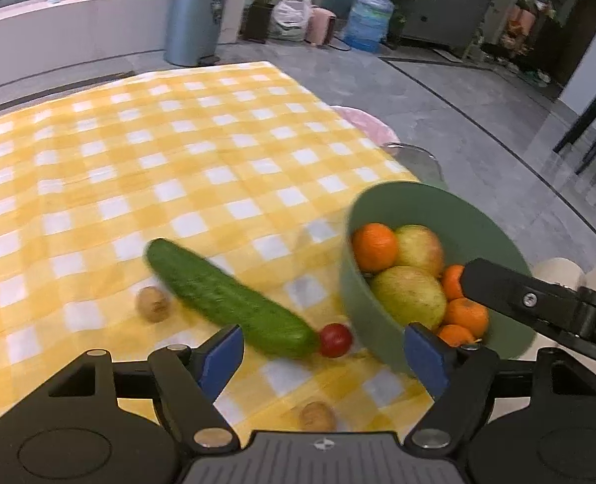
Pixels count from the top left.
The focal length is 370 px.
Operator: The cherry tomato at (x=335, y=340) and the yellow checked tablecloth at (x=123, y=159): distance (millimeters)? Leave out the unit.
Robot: 308
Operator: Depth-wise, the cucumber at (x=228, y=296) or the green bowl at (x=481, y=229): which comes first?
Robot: cucumber
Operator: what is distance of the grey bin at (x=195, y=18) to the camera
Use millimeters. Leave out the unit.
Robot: 1302
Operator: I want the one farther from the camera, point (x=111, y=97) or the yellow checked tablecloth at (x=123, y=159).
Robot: point (x=111, y=97)
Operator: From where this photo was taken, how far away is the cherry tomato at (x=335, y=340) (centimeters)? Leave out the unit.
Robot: 28.2
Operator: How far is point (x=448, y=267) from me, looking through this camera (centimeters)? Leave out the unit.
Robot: 38.2
